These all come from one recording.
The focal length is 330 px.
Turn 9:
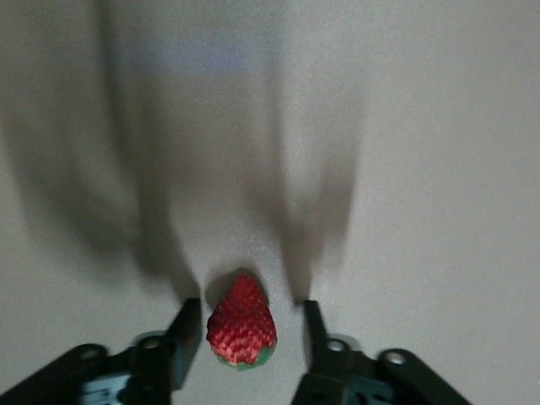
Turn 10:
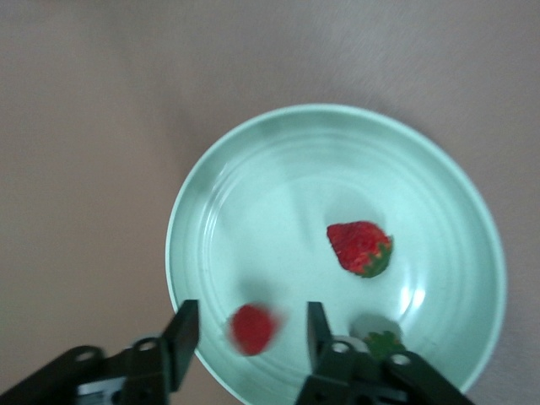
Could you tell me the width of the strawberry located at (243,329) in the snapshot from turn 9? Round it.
3 cm
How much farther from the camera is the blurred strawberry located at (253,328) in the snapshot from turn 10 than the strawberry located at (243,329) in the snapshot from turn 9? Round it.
6 cm
